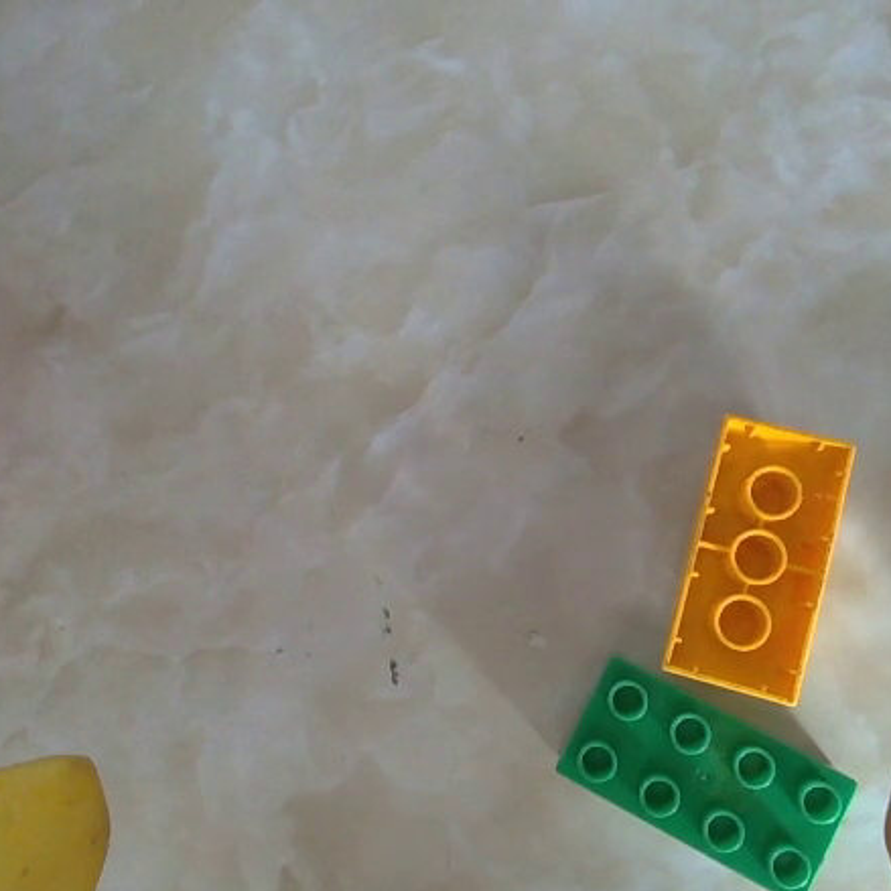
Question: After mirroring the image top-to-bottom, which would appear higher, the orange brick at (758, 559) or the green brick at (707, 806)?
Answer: The green brick

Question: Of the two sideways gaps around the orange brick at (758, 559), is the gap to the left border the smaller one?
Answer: No

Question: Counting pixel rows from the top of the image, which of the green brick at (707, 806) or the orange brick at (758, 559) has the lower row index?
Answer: The orange brick

